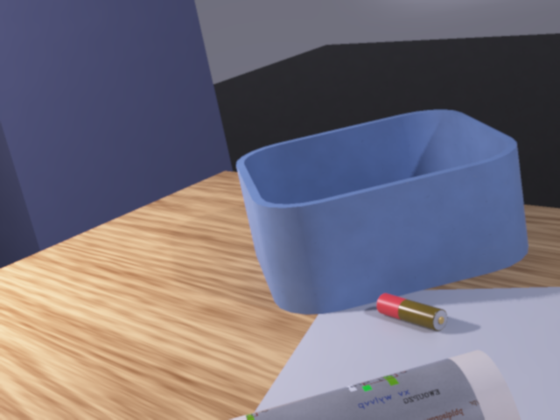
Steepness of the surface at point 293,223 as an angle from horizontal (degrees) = 90
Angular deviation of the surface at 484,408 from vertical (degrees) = 43
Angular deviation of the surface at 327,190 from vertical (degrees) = 0
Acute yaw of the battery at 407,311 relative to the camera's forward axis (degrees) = 36
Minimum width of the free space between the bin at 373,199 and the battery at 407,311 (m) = 0.017
